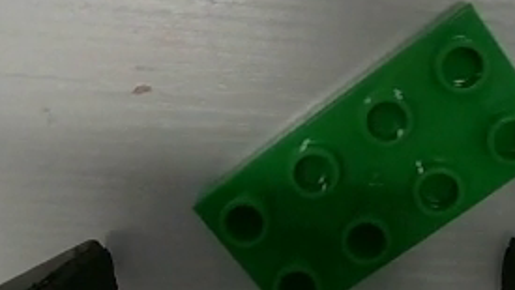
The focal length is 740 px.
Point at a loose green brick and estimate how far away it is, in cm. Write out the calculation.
Location: (379, 165)
Opposite edges: (246, 271), (514, 70)
Size in pixels = sqrt((514 - 246)**2 + (271 - 70)**2) = 335 px
Real size ~ 6.3 cm
Distance from the camera = focal length * real size / size in pixels = 740 * 6.3 / 335 = 13.9 cm
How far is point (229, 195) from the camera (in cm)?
13.8
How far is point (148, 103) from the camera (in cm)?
14.2
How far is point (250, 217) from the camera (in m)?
0.139
